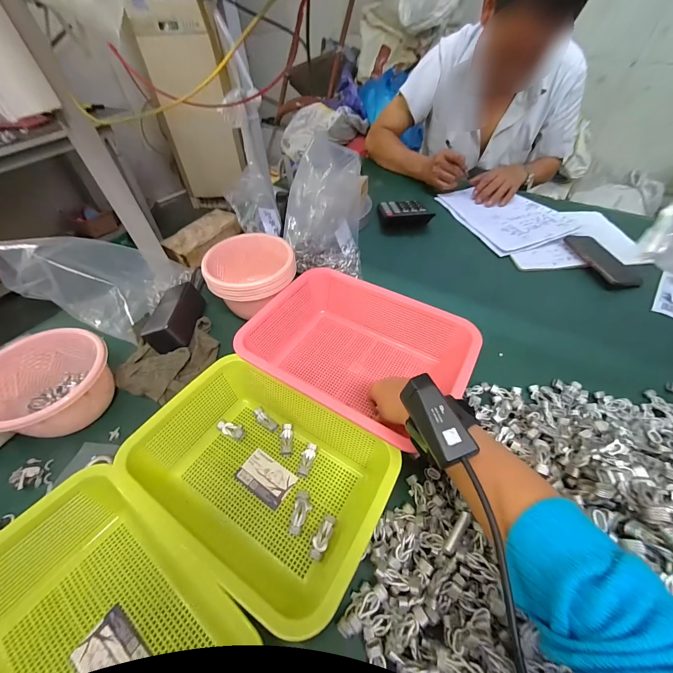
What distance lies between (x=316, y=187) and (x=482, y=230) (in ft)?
1.382

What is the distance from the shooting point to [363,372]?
477 millimetres

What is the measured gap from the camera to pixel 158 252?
0.579 metres

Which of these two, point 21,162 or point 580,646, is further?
point 21,162

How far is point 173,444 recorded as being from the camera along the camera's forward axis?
0.368m

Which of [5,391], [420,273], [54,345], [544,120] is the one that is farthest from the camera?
[544,120]

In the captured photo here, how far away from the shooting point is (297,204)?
0.571m

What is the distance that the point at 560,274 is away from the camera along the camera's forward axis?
2.032 ft

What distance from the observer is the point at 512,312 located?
1.963 feet

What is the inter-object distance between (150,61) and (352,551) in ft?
7.608

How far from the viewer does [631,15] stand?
111.8 cm

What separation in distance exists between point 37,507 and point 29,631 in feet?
0.402

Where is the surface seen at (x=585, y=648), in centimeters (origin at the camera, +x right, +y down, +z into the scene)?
(12.5, 15.6, 15.1)

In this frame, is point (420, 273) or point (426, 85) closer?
point (420, 273)

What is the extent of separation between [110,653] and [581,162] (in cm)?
174.5

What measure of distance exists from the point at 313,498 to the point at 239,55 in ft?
2.444

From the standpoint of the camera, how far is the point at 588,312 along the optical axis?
552 millimetres

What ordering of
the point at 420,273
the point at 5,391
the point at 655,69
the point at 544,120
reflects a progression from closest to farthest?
the point at 5,391
the point at 420,273
the point at 544,120
the point at 655,69

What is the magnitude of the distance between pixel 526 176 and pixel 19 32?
40.28 inches

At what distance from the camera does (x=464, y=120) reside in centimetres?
85.7

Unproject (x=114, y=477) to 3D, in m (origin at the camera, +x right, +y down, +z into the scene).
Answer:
(-0.233, 0.148, 0.316)

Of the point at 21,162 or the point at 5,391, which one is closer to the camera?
the point at 5,391

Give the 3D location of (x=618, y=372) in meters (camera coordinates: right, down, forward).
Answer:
(0.445, 0.056, 0.475)
